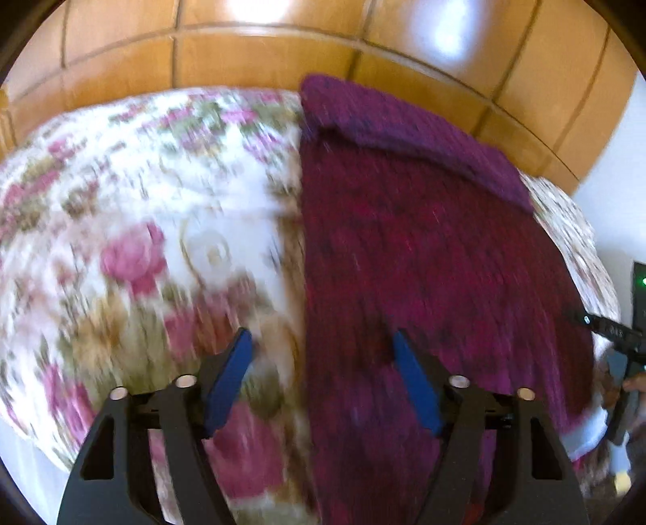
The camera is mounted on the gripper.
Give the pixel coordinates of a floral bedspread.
<141, 210>
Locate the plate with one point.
I can't answer that: there isn't a plate in the photo.
